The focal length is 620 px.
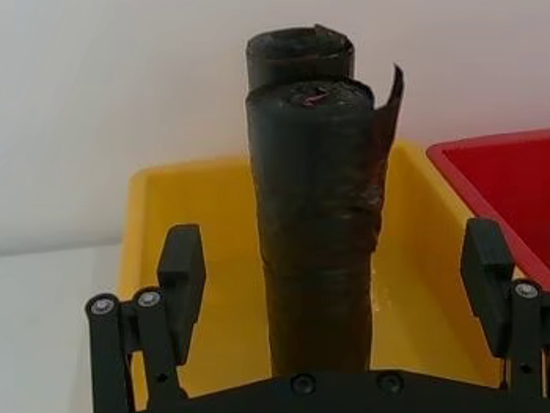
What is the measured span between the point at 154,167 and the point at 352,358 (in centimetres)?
20.4

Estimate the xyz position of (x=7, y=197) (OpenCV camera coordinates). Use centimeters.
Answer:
(-18.6, -0.7, 44.2)

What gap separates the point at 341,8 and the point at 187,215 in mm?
167

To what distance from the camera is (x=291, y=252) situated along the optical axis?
0.229 meters

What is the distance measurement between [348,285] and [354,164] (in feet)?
0.173

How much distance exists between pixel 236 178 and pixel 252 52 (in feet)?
0.439

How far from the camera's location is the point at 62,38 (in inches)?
15.06

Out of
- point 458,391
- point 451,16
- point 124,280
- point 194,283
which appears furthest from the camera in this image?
point 451,16

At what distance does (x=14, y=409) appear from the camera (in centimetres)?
33.9

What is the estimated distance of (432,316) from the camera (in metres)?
0.369

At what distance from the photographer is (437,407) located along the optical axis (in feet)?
0.377

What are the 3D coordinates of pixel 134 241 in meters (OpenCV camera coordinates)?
(-0.074, 0.018, 0.336)

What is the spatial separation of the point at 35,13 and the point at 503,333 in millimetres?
335

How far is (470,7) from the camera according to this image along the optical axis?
39.0cm

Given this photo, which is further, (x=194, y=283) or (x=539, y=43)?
(x=539, y=43)

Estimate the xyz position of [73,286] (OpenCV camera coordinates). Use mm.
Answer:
(-135, 53, 428)

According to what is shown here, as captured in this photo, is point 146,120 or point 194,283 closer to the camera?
point 194,283

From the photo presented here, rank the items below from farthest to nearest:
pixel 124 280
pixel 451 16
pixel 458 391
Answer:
pixel 451 16 → pixel 124 280 → pixel 458 391

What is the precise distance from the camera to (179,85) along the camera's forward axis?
1.330 ft

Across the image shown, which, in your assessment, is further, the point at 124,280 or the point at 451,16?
the point at 451,16

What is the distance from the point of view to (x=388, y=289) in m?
0.394

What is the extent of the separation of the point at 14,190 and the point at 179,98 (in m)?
0.135

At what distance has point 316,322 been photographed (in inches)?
9.63
